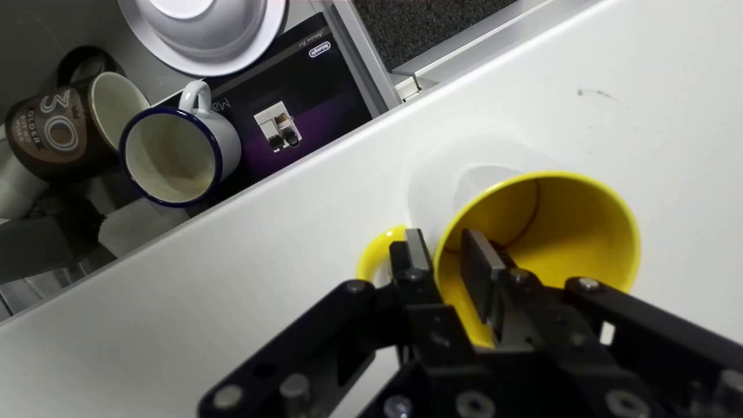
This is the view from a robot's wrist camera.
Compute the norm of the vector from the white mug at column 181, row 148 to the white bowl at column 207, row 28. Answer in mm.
Approximately 133 mm.
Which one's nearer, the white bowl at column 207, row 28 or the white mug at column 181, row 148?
Should be the white bowl.
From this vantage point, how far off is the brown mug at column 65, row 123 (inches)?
It's roughly 14 in from the lens.
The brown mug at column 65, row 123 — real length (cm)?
It measures roughly 12 cm.
